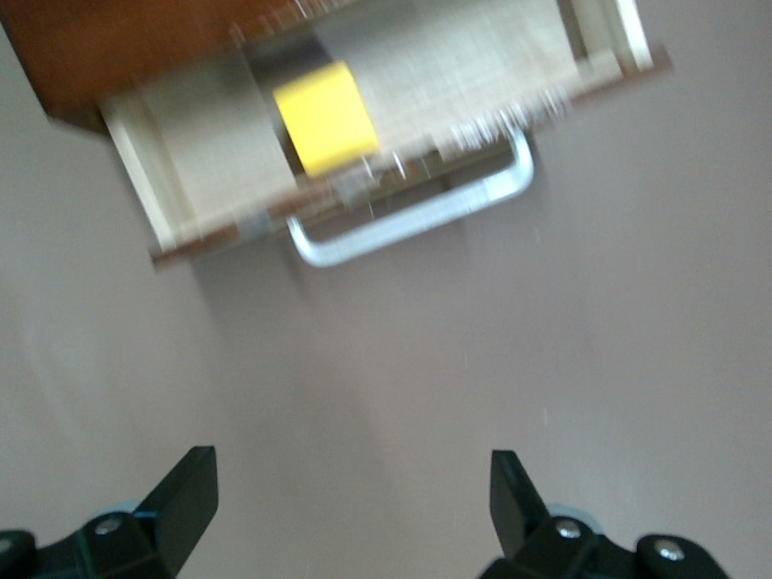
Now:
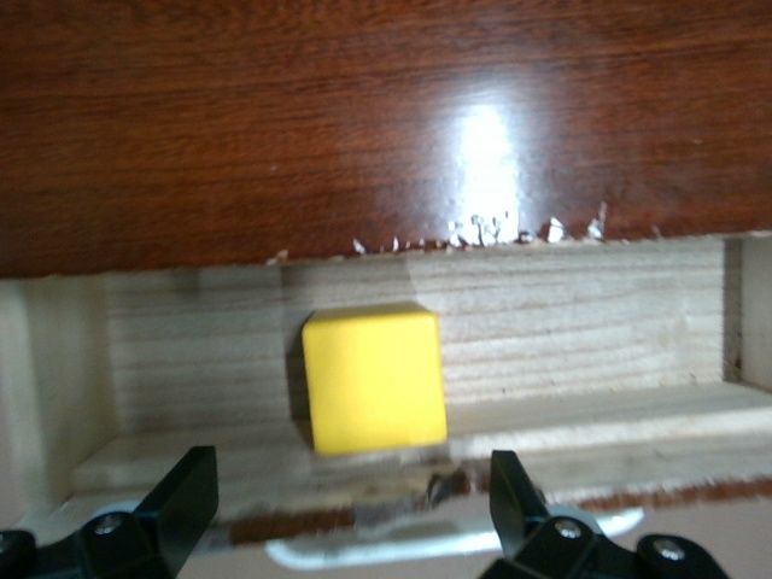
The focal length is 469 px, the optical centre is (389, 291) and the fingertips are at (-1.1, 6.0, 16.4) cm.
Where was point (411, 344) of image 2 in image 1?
[339, 91]
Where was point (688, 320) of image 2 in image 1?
[537, 34]
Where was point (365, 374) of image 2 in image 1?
[319, 119]
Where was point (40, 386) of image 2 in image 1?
[147, 175]
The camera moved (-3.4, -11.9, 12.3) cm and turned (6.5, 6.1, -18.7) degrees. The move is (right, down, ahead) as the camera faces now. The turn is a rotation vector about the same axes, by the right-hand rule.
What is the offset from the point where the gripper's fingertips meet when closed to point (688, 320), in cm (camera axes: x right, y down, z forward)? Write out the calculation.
Match in image 1: (537, 34)
Lens distortion: small
With the camera's turn undone = (537, 34) rotated by (-6.5, -6.1, 18.7) degrees = (539, 153)
Shift in y = 153 − 320 = -167 px
Pixels from centre = 153 − 291 = -138 px
Depth = (focal length × move down − pixels from centre × move ahead) ÷ shift = (469 × (-11.9) − (-138) × 12.3) ÷ (-167) = (-5581.1 − (-1697.4)) ÷ (-167) = -3883.7 ÷ (-167) = 23.3 cm
Right of the camera ≈ 15.1 cm
Down from the camera ≈ 1.4 cm
Offset = (right, down, depth) − fingertips = (15.1, 1.4, 23.3) − (-1.1, 6.0, 16.4) = (16.2, -4.6, 6.9) cm
Between the fingers? no
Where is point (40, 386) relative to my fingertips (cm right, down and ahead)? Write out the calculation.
Match in image 1: (147, 175)
Lens distortion: small
With the camera's turn undone = (147, 175) rotated by (-6.5, -6.1, 18.7) degrees = (134, 144)
Shift in y = 144 − 386 = -242 px
Pixels from centre = 144 − 291 = -147 px
Depth = (focal length × move down − pixels from centre × move ahead) ÷ shift = (469 × (-11.9) − (-147) × 12.3) ÷ (-242) = (-5581.1 − (-1808.1)) ÷ (-242) = -3773 ÷ (-242) = 15.6 cm
Right of the camera ≈ -11.8 cm
Down from the camera ≈ 3.2 cm
Offset = (right, down, depth) − fingertips = (-11.8, 3.2, 15.6) − (-1.1, 6.0, 16.4) = (-10.7, -2.8, -0.8) cm
Between the fingers? no
